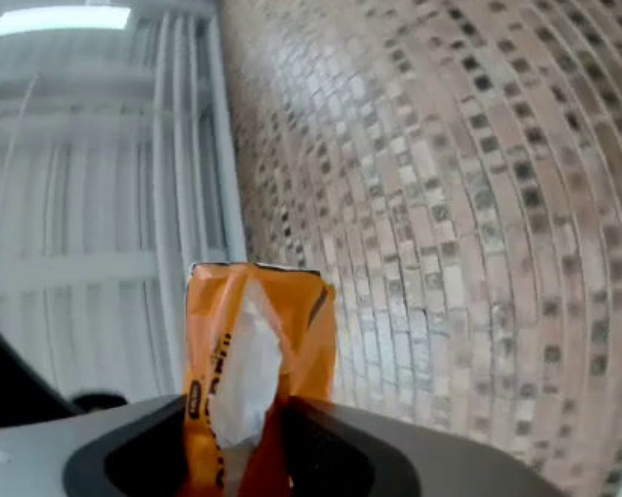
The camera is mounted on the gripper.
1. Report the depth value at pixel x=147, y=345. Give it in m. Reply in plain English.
Somewhere near 1.24 meters.
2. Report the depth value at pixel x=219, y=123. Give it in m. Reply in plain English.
Somewhere near 1.58 meters.
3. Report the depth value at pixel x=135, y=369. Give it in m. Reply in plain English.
Somewhere near 1.13 meters.
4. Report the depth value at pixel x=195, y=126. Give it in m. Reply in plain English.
Somewhere near 1.49 meters.
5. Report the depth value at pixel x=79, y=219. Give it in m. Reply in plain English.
Somewhere near 1.10 meters.
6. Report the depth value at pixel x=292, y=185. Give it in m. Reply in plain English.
Somewhere near 1.07 meters.
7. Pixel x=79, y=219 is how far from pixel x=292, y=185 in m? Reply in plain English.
Somewhere around 1.51 meters.
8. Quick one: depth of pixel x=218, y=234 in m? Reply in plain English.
Maybe 1.62 meters.
